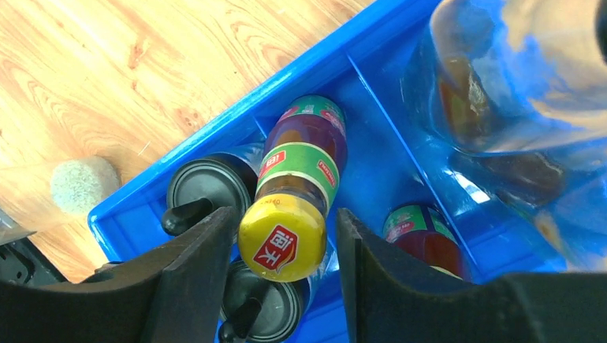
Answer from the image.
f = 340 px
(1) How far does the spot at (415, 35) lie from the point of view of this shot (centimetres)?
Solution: 26.7
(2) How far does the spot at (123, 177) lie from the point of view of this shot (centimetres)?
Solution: 37.2
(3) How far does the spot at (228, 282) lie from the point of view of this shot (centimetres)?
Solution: 22.2
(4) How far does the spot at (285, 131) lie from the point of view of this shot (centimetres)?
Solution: 19.6
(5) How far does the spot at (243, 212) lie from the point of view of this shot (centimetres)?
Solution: 21.2
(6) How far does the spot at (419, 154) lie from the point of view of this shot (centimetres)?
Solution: 28.8
